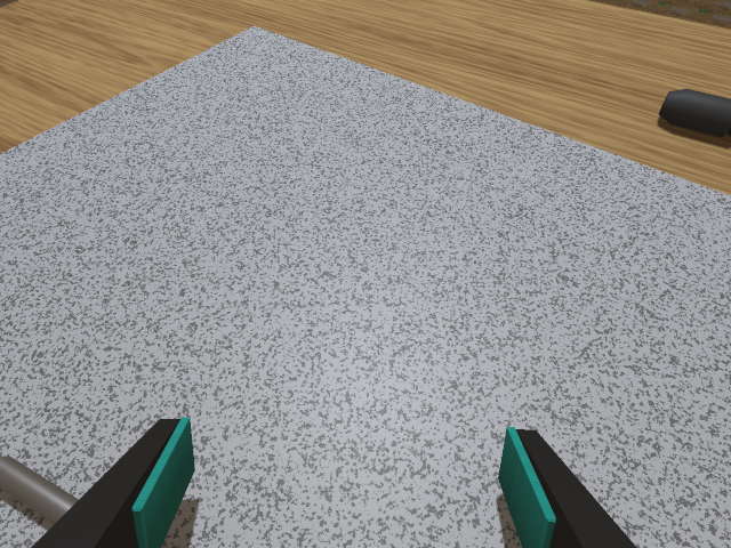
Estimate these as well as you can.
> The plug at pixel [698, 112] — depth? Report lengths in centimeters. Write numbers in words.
Twenty-four centimetres
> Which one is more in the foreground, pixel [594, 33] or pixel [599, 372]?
Pixel [599, 372]
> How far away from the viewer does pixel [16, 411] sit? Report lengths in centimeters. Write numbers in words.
Fifteen centimetres
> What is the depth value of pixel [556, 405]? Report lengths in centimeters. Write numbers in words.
Fifteen centimetres
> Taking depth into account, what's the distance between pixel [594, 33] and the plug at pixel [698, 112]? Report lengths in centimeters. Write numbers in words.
Twelve centimetres
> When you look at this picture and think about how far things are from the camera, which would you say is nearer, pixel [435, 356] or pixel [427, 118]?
Pixel [435, 356]
